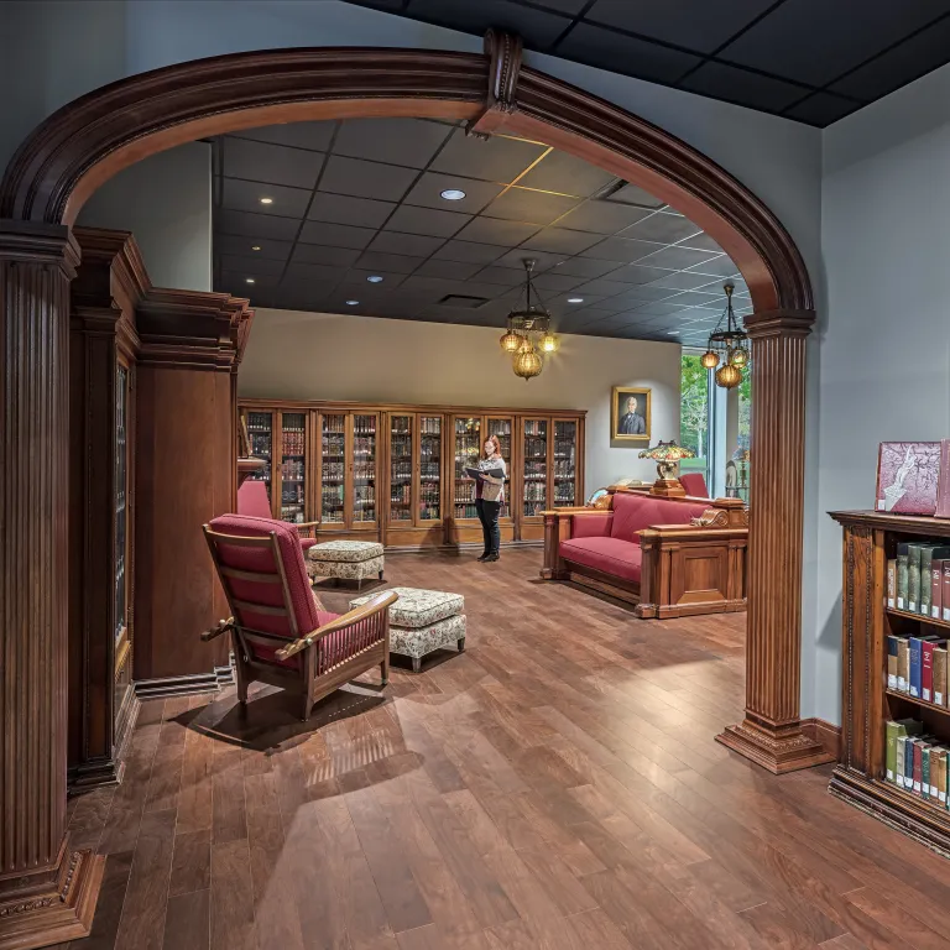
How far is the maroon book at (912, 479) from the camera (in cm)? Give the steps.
Endpoints: (908, 441), (908, 514)
Real span: about 31.0 cm
Span in the image = 514 - 441 = 73 px
Focal length: about 680 px
Depth = focal length * real span / span in the image = 680 * 31.0 / 73 = 288.8 cm
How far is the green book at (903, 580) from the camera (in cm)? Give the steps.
Endpoints: (903, 543), (902, 610)
Real span: about 27.6 cm
Span in the image = sqrt((903 - 902)^2 + (610 - 543)^2) = 67 px
Depth = focal length * real span / span in the image = 680 * 27.6 / 67 = 280.1 cm
